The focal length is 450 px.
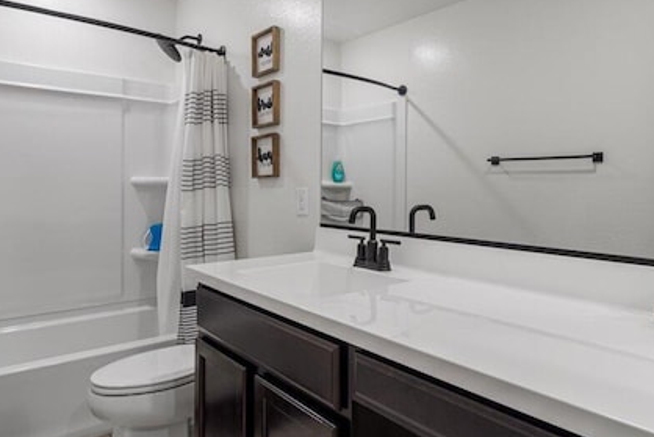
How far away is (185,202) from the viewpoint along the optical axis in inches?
91.0

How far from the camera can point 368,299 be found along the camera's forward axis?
117 cm

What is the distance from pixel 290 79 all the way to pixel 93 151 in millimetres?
1601

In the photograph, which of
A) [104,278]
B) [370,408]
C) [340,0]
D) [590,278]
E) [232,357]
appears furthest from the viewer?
[104,278]

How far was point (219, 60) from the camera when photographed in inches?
94.1

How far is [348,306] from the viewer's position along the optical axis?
1108mm

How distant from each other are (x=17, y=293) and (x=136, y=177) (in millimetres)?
954

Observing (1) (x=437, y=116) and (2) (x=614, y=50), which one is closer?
(2) (x=614, y=50)

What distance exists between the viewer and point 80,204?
2.89 meters

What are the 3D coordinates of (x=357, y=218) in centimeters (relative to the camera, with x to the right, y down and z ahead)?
(12, -1, 182)

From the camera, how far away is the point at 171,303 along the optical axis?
239cm

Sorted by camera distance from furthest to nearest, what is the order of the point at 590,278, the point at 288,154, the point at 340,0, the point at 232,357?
the point at 288,154, the point at 340,0, the point at 232,357, the point at 590,278

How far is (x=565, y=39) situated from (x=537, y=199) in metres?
0.43

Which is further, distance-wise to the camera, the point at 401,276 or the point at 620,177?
the point at 401,276

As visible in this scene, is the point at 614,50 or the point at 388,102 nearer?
the point at 614,50

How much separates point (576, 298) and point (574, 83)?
55 cm

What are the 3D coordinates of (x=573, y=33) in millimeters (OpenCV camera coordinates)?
(650, -489, 1149)

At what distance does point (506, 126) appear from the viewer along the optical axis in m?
1.31

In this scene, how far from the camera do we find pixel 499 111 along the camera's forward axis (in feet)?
4.33

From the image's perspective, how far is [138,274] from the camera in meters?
3.14

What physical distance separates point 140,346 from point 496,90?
6.78 feet

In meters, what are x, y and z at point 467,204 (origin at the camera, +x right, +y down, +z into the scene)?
(0.44, -0.05, 1.41)

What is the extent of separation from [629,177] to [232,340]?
1153mm
